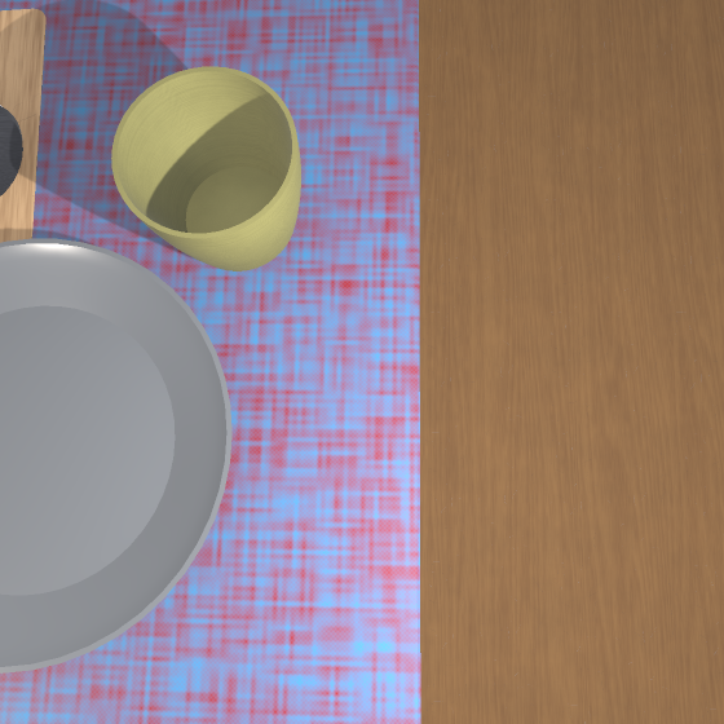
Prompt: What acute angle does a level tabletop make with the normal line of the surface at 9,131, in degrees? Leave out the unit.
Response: 0

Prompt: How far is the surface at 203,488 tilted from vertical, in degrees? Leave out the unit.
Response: 64

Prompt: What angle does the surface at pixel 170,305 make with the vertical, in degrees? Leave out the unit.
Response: 61

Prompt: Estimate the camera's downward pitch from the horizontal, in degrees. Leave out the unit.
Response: 78

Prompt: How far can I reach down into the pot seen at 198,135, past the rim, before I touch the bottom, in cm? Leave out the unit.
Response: 9

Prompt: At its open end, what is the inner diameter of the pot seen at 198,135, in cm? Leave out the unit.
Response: 10

